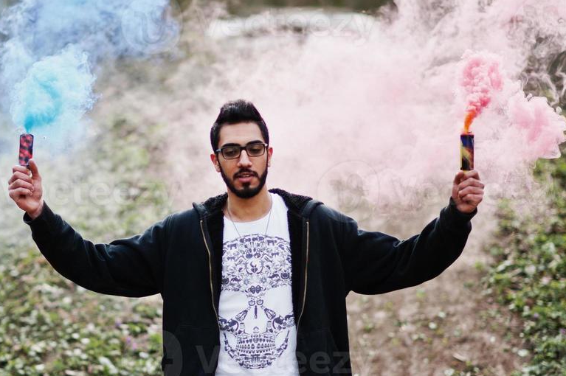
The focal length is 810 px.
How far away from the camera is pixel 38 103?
389cm

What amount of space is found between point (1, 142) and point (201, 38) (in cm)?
381

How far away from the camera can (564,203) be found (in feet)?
30.4

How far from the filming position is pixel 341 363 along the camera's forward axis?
137 inches

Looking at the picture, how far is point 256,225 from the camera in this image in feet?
12.0

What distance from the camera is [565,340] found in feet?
23.0

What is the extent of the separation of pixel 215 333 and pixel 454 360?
457 cm

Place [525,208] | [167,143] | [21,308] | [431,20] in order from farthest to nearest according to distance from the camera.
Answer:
1. [167,143]
2. [525,208]
3. [21,308]
4. [431,20]

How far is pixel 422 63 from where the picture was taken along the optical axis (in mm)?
6251

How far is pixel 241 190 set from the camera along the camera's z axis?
11.8 ft

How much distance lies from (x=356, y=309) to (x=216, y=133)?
553cm

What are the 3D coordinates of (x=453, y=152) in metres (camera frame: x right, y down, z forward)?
(1.08, -0.23, 5.34)

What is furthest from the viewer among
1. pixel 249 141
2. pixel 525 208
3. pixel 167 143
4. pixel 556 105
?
pixel 167 143

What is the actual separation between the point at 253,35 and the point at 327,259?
33.2 feet

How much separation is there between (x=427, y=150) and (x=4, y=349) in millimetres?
4377

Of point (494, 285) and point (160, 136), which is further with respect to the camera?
point (160, 136)

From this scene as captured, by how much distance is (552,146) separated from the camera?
4271 mm

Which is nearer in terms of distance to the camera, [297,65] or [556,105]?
[556,105]

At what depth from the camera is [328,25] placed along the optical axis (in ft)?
43.3

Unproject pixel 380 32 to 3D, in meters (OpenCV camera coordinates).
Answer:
(0.80, -1.29, 6.92)

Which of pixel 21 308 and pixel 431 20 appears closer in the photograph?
pixel 431 20

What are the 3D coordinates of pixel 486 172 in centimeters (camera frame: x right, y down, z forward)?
(113, -9, 469)

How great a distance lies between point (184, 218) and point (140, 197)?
6.65 meters
